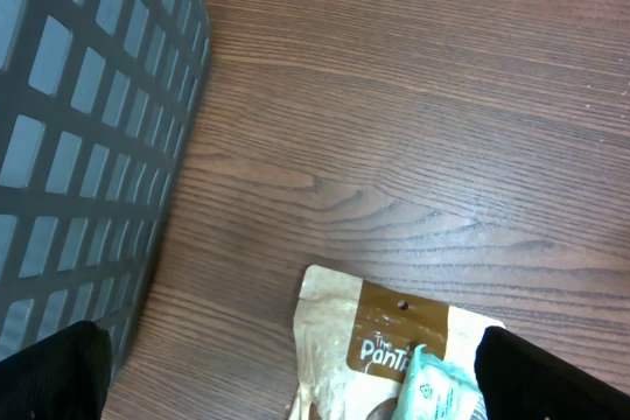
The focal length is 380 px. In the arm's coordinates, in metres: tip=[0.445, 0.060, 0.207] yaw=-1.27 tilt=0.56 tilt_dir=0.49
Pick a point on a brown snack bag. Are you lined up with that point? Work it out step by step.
Brown snack bag: at (363, 322)
Spot straight below the gripper: (316, 278)
Offset right in the image ≈ 0.035 m
Offset up in the image ≈ -0.030 m
Image right, in the arm's axes = (cos(yaw), sin(yaw)) = (cos(-1.27), sin(-1.27)) = (0.296, -0.955)
Image up, in the arm's axes = (-sin(yaw), cos(yaw)) = (0.955, 0.296)
Move = offset right × image right + offset up × image up = 0.035 × (0.296, -0.955) + (-0.030) × (0.955, 0.296) = (-0.018, -0.042) m
Goal = tip + move = (0.445, 0.060) + (-0.018, -0.042) = (0.427, 0.018) m
Distance to move = √((-0.018)² + (-0.042)²) = 0.046 m
Lined up (within 0.02 m)? 0.046 ≥ 0.02, so no
